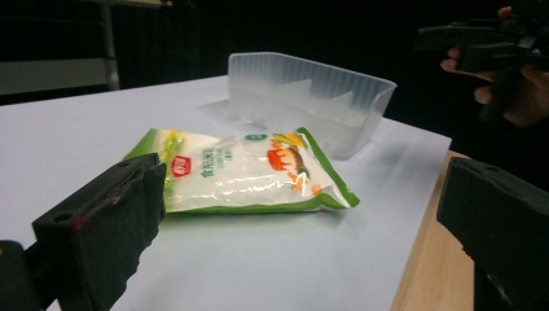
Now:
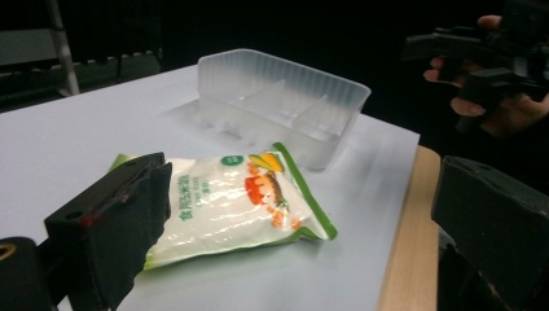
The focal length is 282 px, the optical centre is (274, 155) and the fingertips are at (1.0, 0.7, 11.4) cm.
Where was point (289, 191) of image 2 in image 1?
[311, 162]
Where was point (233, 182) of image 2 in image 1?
[256, 152]
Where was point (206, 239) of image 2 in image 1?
[225, 194]
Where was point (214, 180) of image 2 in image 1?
[237, 150]
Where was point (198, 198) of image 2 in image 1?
[221, 162]
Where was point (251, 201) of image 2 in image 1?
[272, 167]
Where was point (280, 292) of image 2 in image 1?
[297, 252]
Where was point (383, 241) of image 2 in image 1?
[411, 220]
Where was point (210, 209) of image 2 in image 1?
[231, 170]
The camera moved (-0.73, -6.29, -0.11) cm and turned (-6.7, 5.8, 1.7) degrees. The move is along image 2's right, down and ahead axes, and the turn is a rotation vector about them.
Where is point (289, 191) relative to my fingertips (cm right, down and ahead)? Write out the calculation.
In image 1: (311, 162)
Lens distortion: small
Corrected for the turn = (311, 162) rotated by (6.7, -5.8, -1.7) degrees = (282, 128)
Parallax in y = 128 - 191 = -63 px
Pixels from centre = 128 - 155 = -27 px
Depth = (focal length * move down - pixels from centre * move ahead) / parallax = (282 * (-6.29) - (-27) * (-0.11)) / (-63) = (-1773.78 - 2.97) / (-63) = -1776.75 / (-63) = 28.2 cm
Right of the camera = (x - centre x) * depth / focal length = (289 - 274) * 28.2 / 282 = 1.5 cm
Down from the camera = (y - centre y) * depth / focal length = (191 - 155) * 28.2 / 282 = 3.6 cm
From the fingertips = (right, down, depth) - fingertips = (1.5, 3.6, 28.2) - (1.0, 0.7, 11.4) = (0.5, 2.9, 16.8) cm
Between the fingers? no
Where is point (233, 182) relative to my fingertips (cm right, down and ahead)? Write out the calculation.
In image 1: (256, 152)
Lens distortion: small
Corrected for the turn = (256, 152) rotated by (6.7, -5.8, -1.7) degrees = (226, 120)
Parallax in y = 120 - 182 = -62 px
Pixels from centre = 120 - 155 = -35 px
Depth = (focal length * move down - pixels from centre * move ahead) / parallax = (282 * (-6.29) - (-35) * (-0.11)) / (-62) = (-1773.78 - 3.85) / (-62) = -1777.63 / (-62) = 28.7 cm
Right of the camera = (x - centre x) * depth / focal length = (233 - 274) * 28.7 / 282 = -4.2 cm
Down from the camera = (y - centre y) * depth / focal length = (182 - 155) * 28.7 / 282 = 2.7 cm
From the fingertips = (right, down, depth) - fingertips = (-4.2, 2.7, 28.7) - (1.0, 0.7, 11.4) = (-5.2, 2.0, 17.3) cm
Between the fingers? no
